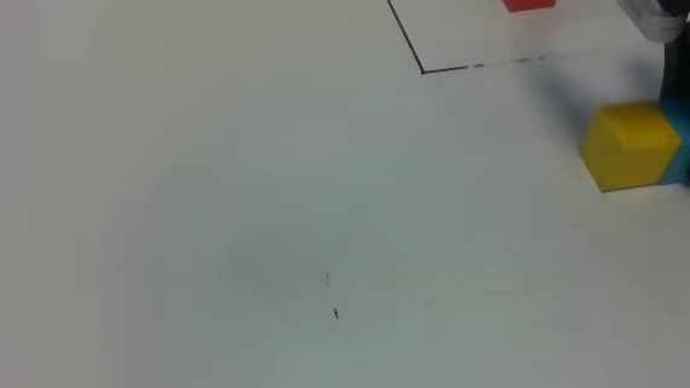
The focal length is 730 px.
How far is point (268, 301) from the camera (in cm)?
41.0
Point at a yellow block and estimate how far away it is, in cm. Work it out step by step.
Location: (629, 144)
Endpoints: (581, 152), (678, 138)
Apparent span = sqrt((678 - 581)^2 + (152 - 138)^2) = 98 px
Physical span ≈ 5.9 cm
Depth = focal length * physical span / apparent span = 730 * 5.9 / 98 = 43.9 cm
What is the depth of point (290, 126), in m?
0.492
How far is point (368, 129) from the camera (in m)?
0.495
